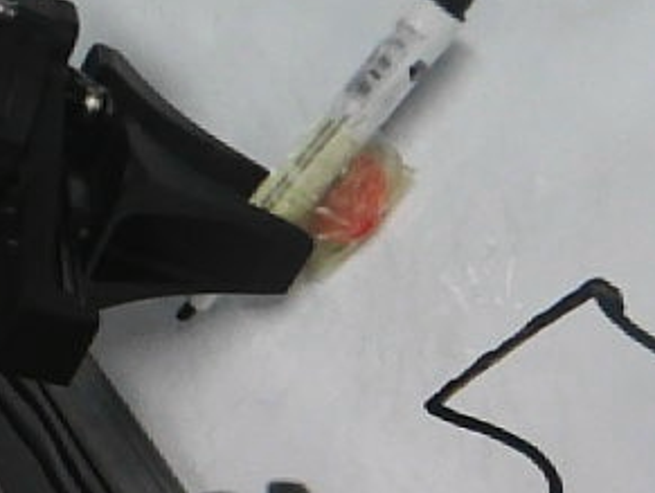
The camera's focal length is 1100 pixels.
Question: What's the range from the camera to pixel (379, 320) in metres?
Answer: The camera is separated from pixel (379, 320) by 0.322 m.

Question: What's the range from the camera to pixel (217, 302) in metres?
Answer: The camera is separated from pixel (217, 302) by 0.357 m.

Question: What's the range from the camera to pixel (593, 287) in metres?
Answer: The camera is separated from pixel (593, 287) by 0.290 m.

